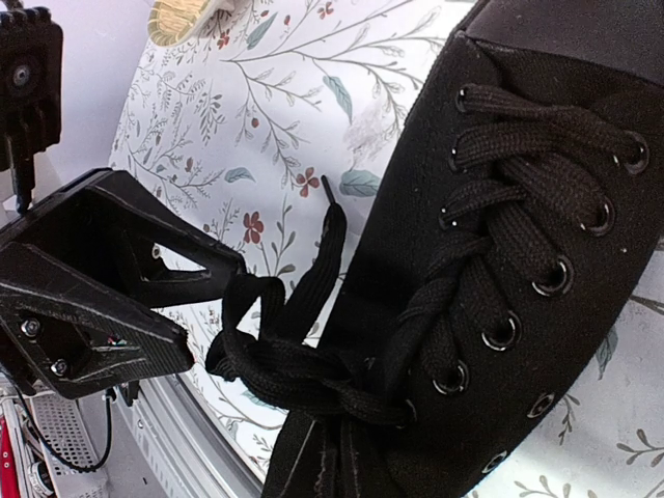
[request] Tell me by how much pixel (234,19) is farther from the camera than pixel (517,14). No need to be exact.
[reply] Approximately 16 cm
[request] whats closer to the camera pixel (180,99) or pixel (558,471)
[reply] Pixel (558,471)
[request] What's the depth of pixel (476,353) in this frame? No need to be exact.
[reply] Approximately 7 cm
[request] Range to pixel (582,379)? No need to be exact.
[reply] Approximately 9 cm
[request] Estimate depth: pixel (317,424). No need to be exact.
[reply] Approximately 8 cm
